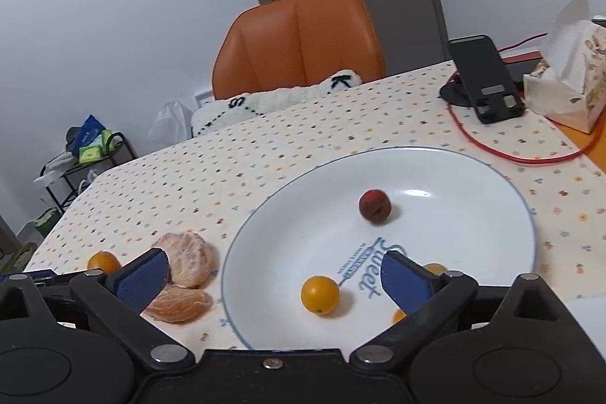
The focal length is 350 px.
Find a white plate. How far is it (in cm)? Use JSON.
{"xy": [456, 215], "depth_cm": 23.0}
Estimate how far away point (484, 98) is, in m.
0.337
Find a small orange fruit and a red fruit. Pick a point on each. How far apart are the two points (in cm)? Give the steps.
Small orange fruit: at (321, 294), depth ≈ 20.7 cm
Red fruit: at (376, 207), depth ≈ 26.1 cm
Offset in the image plane ≈ 6.9 cm
Depth offset = 26.1 − 20.7 = 5.4 cm
Straight-line distance = √(offset in the image plane² + depth offset²) = √(6.9² + 5.4²) = 8.8 cm
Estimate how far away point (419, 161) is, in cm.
26.7
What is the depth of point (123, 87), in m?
1.821
